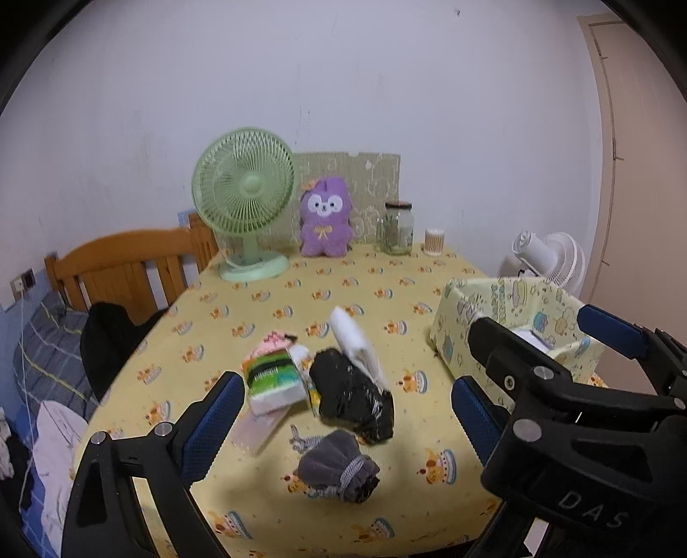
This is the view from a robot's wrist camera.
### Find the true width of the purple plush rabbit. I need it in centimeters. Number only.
13

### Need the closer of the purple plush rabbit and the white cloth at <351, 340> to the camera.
white cloth

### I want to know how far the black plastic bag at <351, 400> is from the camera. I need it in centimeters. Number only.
21

